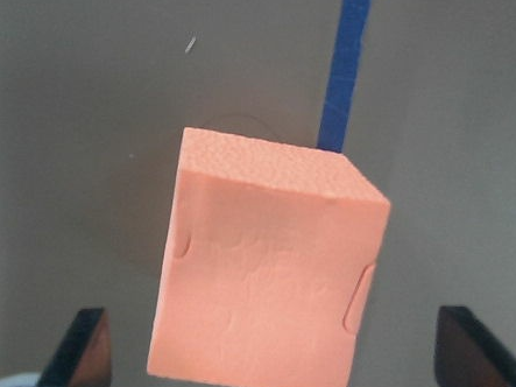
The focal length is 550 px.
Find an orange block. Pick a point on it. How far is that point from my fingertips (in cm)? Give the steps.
Where the fingertips would meet: at (271, 320), depth ≈ 15.9 cm
Orange block: at (277, 224), depth ≈ 14.6 cm
Ahead = object depth − fingertip depth = 14.6 − 15.9 = -1.3 cm
Right of the fingertips ≈ 0.1 cm
Down from the fingertips ≈ -2.9 cm
Total distance = √(ahead² + right² + down²) = √((-1.3)² + 0.1² + (-2.9)²) = 3.2 cm
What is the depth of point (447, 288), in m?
0.222
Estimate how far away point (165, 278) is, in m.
0.150
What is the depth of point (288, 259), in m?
0.149
